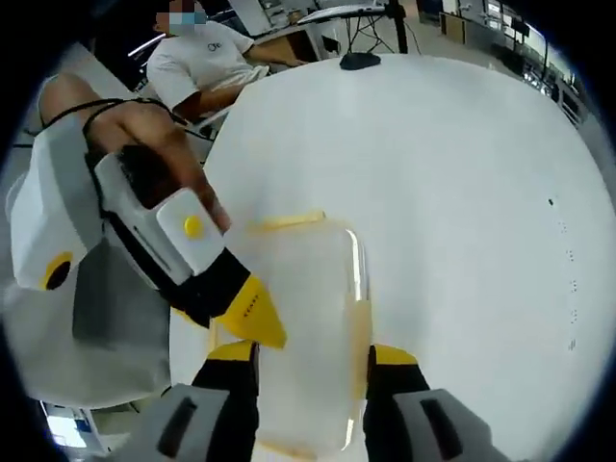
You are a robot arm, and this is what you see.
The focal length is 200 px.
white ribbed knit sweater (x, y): not in this picture
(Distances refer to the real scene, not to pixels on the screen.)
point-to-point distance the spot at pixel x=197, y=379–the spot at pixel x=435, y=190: 25.9 cm
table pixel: x=462, y=173
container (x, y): x=302, y=327
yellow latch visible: 1
